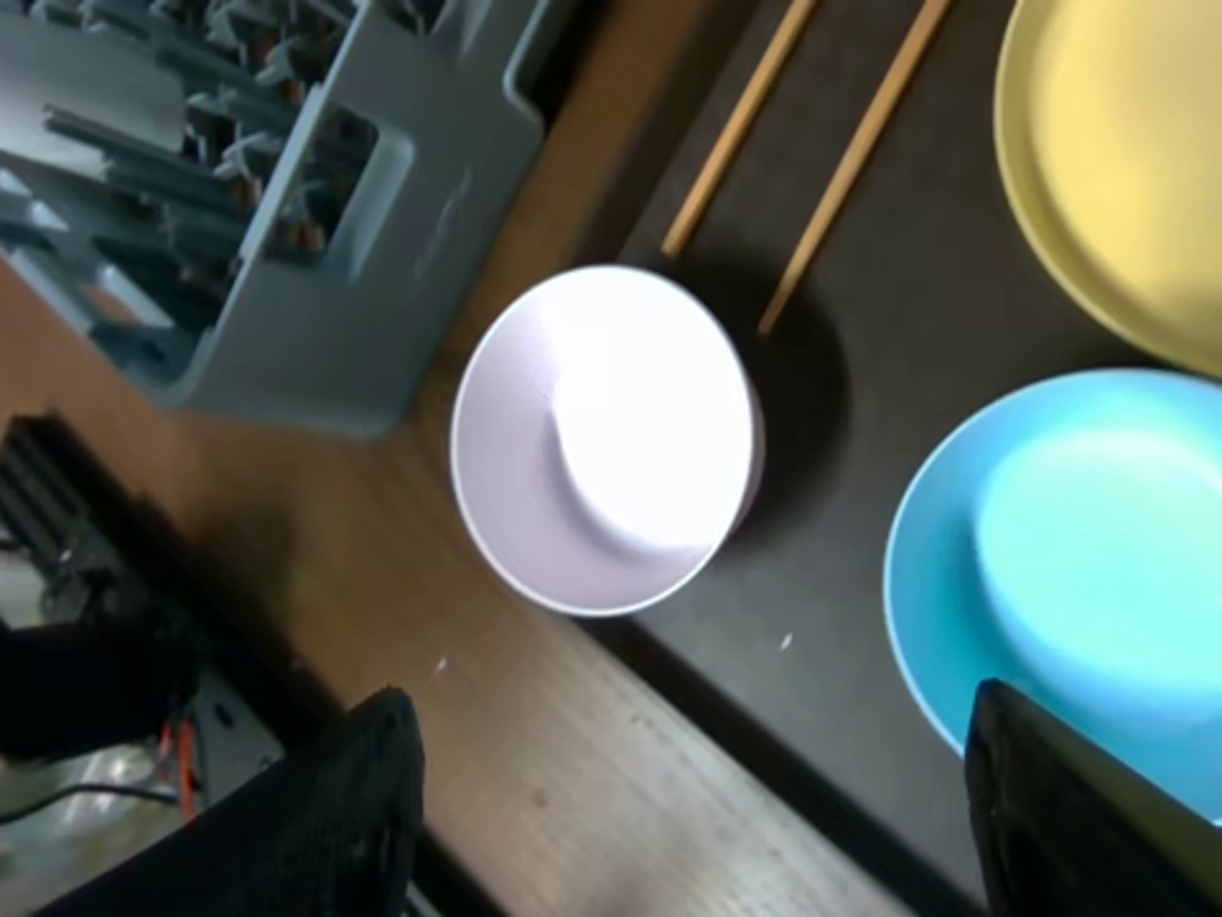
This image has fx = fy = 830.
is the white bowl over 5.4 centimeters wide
yes
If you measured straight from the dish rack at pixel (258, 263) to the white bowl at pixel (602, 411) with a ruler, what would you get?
13.4 centimeters
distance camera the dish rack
28.8 centimeters
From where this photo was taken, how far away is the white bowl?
32.9 centimeters
